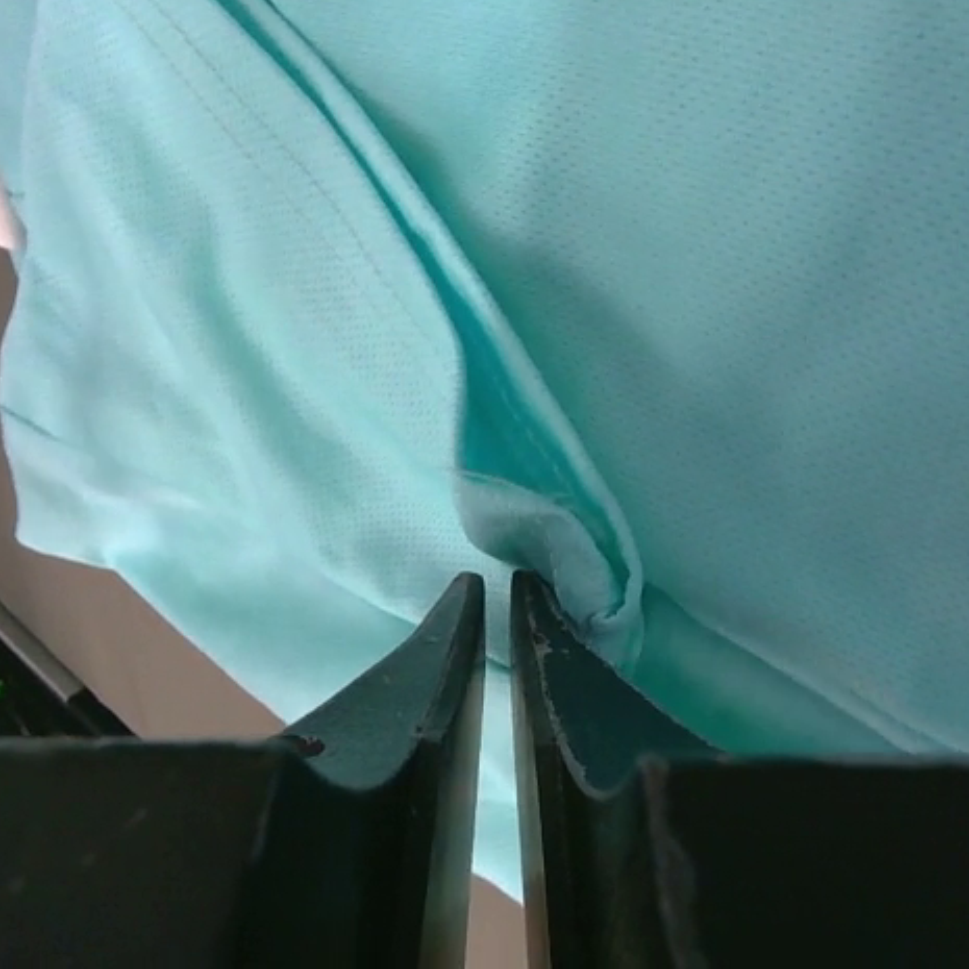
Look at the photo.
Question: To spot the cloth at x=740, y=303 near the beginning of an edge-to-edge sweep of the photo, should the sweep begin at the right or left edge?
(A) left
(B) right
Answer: (B) right

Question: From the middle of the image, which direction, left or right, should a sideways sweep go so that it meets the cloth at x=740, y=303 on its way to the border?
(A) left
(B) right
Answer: (B) right

